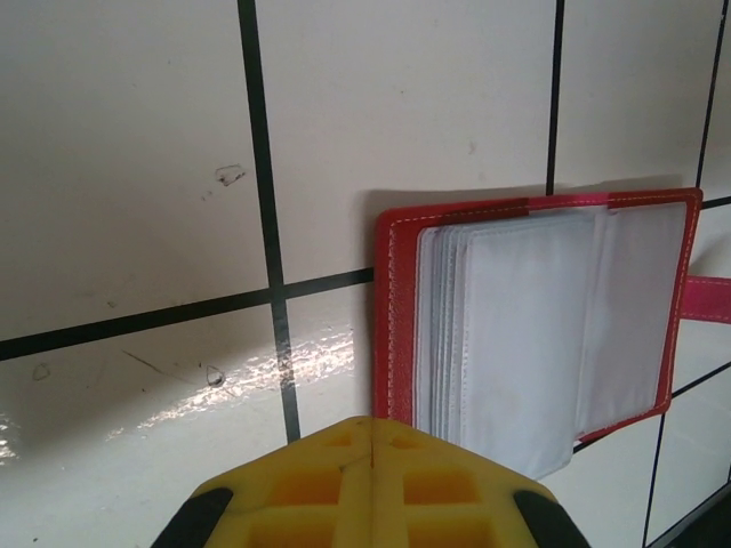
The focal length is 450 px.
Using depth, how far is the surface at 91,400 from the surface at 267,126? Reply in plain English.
Estimated: 2.8 in.
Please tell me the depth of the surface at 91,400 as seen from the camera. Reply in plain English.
Somewhere near 3.8 in.
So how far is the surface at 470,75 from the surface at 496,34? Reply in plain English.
0.6 in or so.
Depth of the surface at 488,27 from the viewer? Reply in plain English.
It's about 5.0 in away.
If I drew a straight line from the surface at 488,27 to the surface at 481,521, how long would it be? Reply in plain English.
approx 4.9 in
